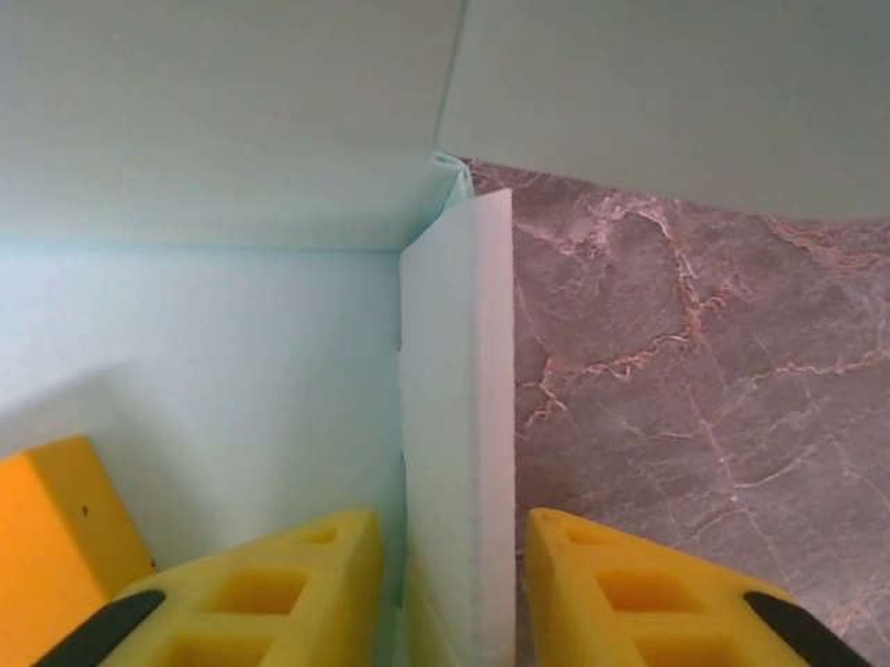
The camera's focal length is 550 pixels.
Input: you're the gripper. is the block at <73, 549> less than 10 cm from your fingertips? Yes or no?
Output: yes
